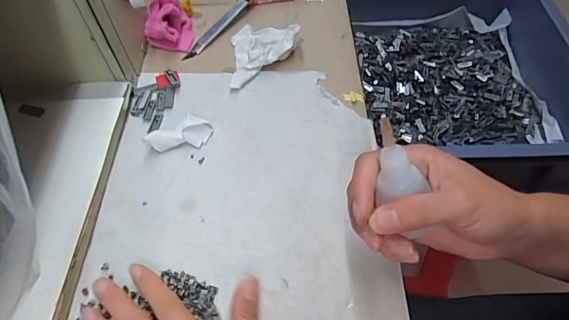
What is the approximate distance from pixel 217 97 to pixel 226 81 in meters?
0.022

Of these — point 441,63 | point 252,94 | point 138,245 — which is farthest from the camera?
point 441,63

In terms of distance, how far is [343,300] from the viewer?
27.5 cm

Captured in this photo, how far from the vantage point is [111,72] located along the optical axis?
370 millimetres

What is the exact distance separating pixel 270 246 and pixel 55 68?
0.248 meters

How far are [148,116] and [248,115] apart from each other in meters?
0.092

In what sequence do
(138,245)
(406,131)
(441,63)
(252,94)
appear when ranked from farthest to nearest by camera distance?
1. (441,63)
2. (406,131)
3. (252,94)
4. (138,245)

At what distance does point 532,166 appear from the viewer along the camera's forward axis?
1.677 ft

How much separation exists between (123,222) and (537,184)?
0.536 meters

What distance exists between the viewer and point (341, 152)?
347 mm

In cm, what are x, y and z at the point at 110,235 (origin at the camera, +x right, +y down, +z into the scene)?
(-13.3, 5.8, 31.1)

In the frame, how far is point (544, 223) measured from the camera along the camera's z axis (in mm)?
252

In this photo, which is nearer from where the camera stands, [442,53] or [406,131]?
[406,131]

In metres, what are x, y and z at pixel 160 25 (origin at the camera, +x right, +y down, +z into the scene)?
(-0.124, -0.134, 0.407)

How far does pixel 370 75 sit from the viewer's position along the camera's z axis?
2.299 ft

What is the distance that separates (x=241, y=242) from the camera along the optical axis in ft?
0.990

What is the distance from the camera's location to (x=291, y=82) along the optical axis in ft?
1.292

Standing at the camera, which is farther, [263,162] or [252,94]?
[252,94]

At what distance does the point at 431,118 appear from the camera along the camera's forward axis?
65.5cm

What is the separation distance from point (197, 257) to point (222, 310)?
0.043m

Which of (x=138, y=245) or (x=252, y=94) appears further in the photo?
(x=252, y=94)

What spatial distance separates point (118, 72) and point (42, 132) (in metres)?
0.082

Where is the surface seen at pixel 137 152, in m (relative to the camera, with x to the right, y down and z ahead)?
(-0.127, -0.007, 0.355)
